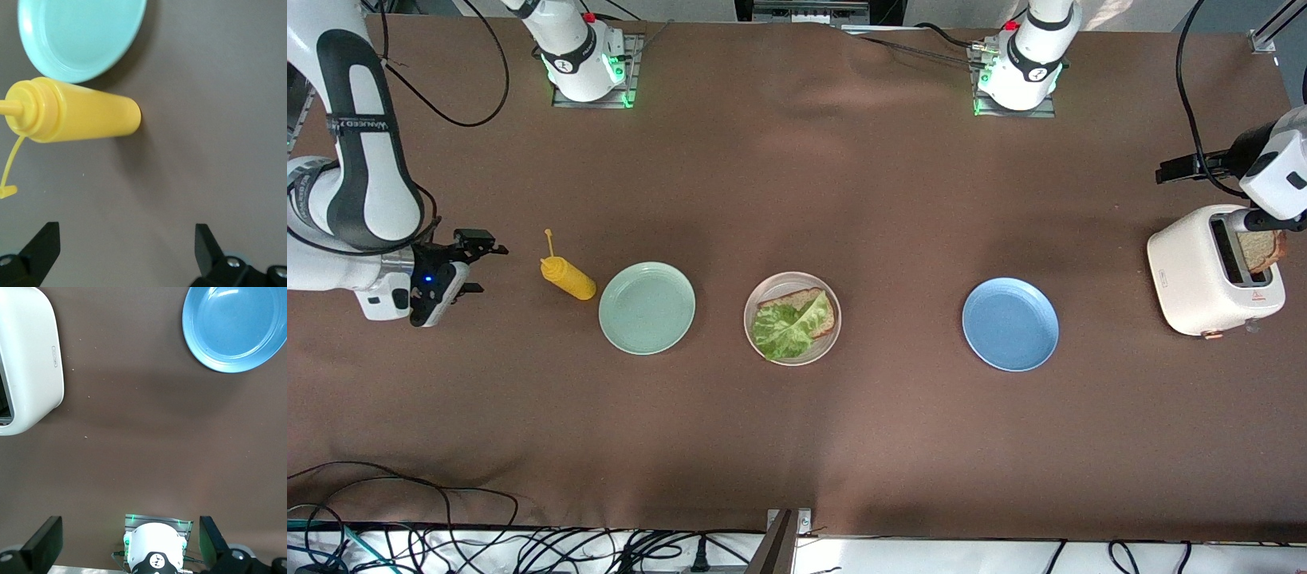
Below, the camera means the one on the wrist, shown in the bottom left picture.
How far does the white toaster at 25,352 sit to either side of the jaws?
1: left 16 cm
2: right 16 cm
1
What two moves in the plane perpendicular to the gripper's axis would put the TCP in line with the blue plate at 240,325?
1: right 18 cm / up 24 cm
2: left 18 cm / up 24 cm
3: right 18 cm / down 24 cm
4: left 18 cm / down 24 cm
1
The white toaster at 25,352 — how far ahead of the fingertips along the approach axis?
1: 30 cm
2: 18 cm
2
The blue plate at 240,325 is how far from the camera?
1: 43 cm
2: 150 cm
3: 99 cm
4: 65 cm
1
